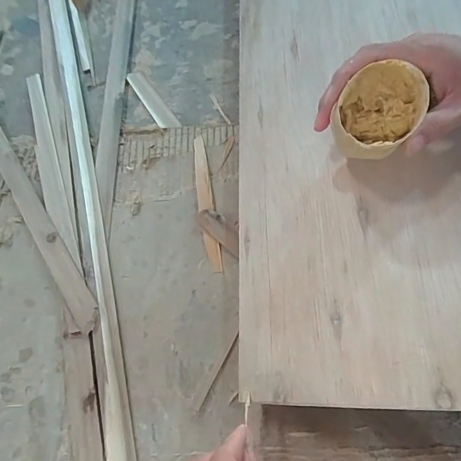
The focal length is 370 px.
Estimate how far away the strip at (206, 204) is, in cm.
40.0
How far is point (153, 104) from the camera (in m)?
0.467
